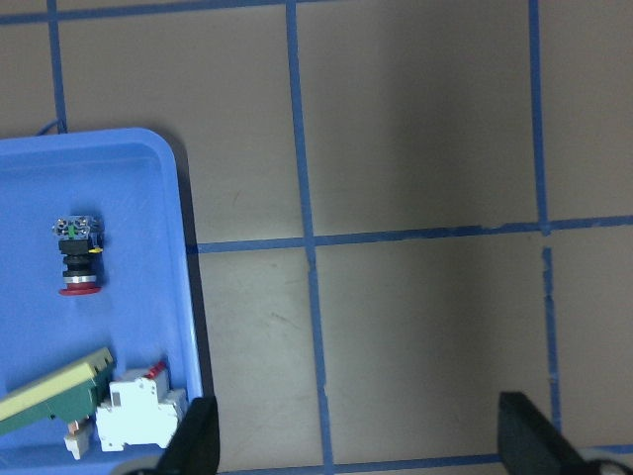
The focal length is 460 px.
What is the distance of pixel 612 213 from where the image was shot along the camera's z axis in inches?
18.32

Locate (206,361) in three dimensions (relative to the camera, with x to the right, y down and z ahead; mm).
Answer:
(-119, 130, 474)

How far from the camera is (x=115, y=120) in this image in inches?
18.05

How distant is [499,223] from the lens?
1.529 ft

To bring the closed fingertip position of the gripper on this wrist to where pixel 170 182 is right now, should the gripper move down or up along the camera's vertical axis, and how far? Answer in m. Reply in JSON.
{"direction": "up", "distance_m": 0.110}

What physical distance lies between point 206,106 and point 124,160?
98 millimetres

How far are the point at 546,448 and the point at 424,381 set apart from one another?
0.379 metres

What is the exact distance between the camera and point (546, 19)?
1.486ft

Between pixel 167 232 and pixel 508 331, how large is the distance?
1.194ft

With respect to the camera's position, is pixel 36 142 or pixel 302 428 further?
pixel 302 428

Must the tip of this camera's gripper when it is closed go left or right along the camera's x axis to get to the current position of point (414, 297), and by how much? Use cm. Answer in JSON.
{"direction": "right", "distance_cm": 8.5}

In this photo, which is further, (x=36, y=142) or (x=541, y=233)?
(x=541, y=233)

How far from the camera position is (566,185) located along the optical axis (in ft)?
1.521

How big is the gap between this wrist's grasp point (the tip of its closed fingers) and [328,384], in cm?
33.0

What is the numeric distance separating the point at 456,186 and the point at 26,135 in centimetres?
43.7

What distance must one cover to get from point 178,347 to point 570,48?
497 millimetres

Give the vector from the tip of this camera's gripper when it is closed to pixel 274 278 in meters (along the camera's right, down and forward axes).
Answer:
(-0.059, -0.015, 0.309)

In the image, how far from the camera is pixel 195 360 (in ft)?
1.464

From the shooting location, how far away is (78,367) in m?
0.432

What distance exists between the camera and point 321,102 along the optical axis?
1.503 feet

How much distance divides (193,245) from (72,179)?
137 millimetres

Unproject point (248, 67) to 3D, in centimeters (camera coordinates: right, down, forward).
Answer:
(-7.2, -16.8, 45.6)

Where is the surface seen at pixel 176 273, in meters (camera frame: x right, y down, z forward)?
(-0.143, 0.037, 0.453)

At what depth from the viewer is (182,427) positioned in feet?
0.406

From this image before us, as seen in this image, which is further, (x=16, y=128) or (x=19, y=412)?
(x=16, y=128)
